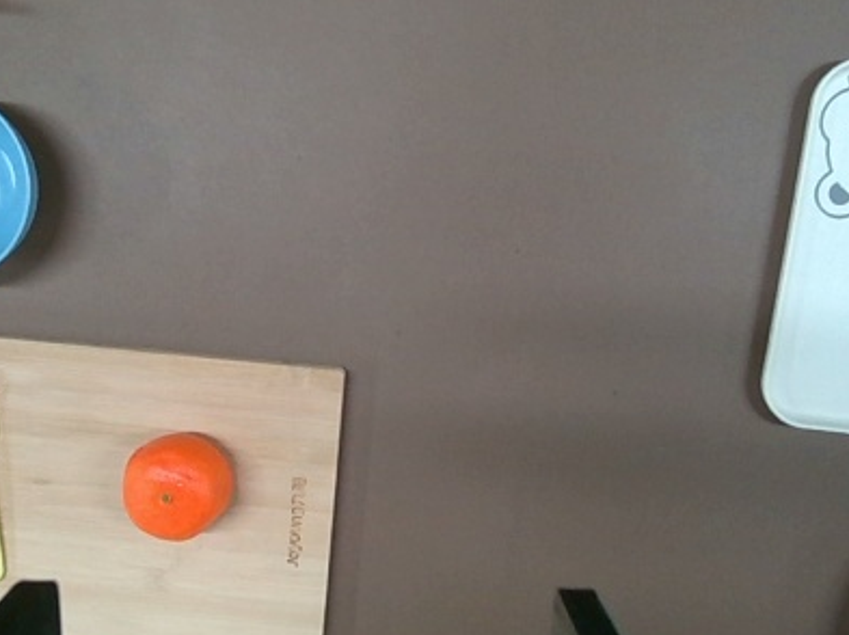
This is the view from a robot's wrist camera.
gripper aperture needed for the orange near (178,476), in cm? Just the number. 7.6
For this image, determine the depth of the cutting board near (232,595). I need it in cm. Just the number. 63.9
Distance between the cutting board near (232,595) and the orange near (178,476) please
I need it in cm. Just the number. 12.7
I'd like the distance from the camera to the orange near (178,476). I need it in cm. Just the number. 57.1
